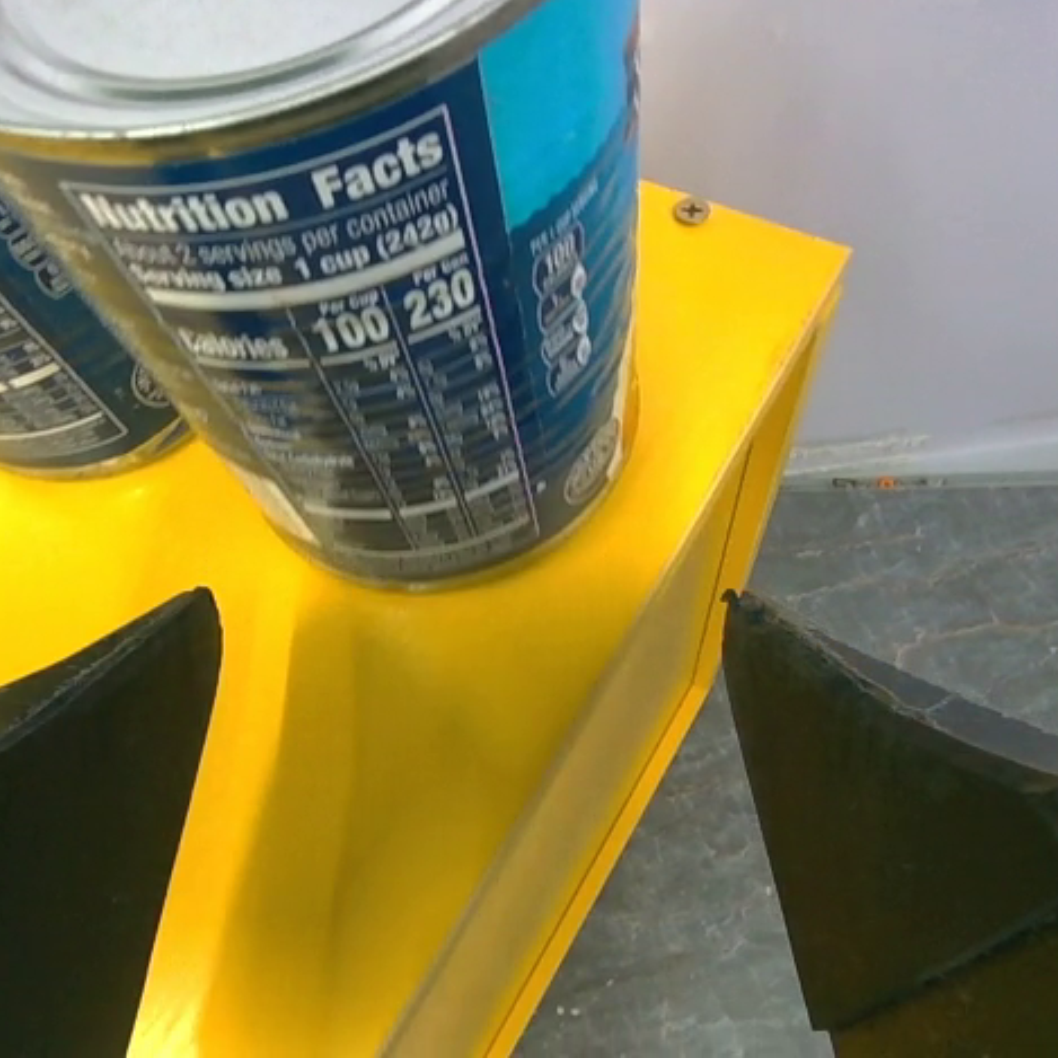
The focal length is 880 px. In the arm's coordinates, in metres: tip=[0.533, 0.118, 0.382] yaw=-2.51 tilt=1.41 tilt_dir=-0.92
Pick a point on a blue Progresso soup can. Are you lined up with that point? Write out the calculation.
Blue Progresso soup can: at (339, 195)
Where the gripper would land, going straight down: (481, 656)
Error right in the image ≈ 0.000 m
Error up in the image ≈ 0.009 m
Image right, in the arm's axes = (cos(yaw), sin(yaw)) = (cos(-2.51), sin(-2.51)) = (-0.807, -0.590)
Image up, in the arm's axes = (-sin(yaw), cos(yaw)) = (0.590, -0.807)
Move = error right × image right + error up × image up = 0.000 × (-0.807, -0.590) + 0.009 × (0.590, -0.807) = (0.005, -0.007) m
Target = tip + move = (0.533, 0.118) + (0.005, -0.007) = (0.538, 0.111) m
Distance to move = √(0.005² + (-0.007)²) = 0.009 m
Lined up (within 0.02 m)? 0.009 < 0.02, so yes
